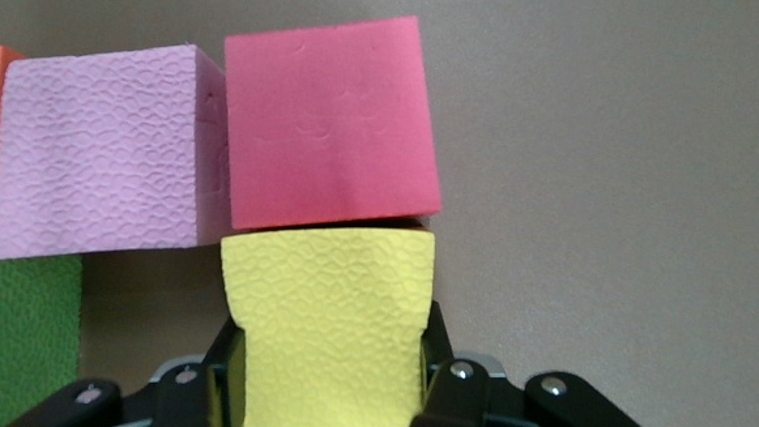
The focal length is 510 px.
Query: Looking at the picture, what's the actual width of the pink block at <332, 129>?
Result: About 2.3 inches
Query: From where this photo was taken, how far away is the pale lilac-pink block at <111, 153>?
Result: About 5.6 inches
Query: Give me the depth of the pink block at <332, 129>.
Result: About 5.7 inches
